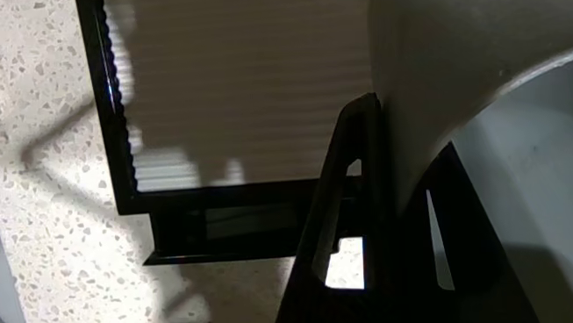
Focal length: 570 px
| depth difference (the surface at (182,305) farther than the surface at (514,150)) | 16 cm |
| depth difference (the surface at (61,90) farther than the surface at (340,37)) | 8 cm |
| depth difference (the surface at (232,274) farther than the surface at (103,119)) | 9 cm |
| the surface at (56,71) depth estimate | 29 cm |
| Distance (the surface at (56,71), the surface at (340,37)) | 15 cm |
